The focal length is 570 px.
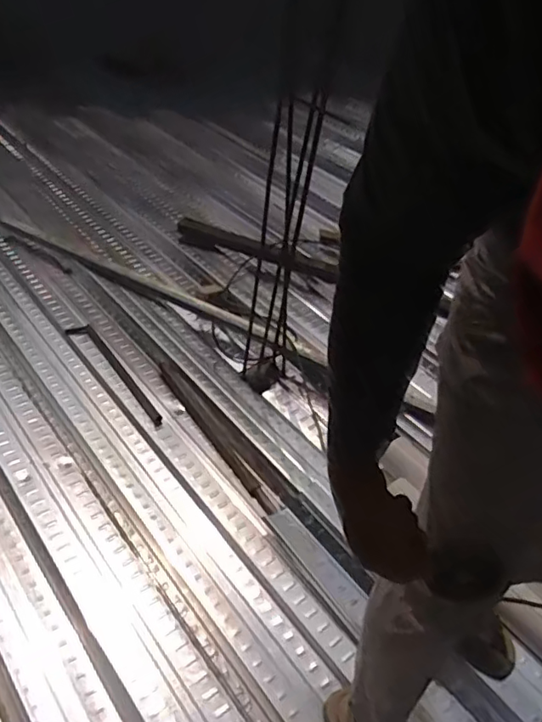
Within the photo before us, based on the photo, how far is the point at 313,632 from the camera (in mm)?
1108

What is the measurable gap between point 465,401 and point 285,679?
2.260ft

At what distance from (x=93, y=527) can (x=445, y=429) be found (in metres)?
0.885

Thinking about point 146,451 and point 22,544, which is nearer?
point 22,544

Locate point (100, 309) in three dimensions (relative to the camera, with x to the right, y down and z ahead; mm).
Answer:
(-528, -159, 1762)

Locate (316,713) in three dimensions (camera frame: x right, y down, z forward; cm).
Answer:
(7.7, 59.5, 95.9)

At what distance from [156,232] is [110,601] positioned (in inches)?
55.07

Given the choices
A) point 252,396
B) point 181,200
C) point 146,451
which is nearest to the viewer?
point 146,451

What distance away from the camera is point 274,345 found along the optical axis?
162.1cm

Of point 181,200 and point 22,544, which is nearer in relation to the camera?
point 22,544

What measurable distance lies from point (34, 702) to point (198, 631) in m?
0.297

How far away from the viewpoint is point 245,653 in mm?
1019

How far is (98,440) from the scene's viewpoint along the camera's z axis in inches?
52.31

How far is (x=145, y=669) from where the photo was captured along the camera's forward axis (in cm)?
99.6

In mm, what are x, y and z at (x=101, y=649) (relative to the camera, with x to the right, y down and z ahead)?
(-294, 500, 985)

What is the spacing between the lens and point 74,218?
6.778ft

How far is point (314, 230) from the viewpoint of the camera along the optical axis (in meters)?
2.201

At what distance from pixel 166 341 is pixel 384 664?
3.605 ft

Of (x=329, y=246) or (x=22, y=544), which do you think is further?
(x=329, y=246)

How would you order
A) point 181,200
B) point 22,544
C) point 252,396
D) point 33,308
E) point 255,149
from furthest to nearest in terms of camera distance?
1. point 255,149
2. point 181,200
3. point 33,308
4. point 252,396
5. point 22,544

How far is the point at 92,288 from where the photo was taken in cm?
181.5

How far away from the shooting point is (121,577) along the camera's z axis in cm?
111.6

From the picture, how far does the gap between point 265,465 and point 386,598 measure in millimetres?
658
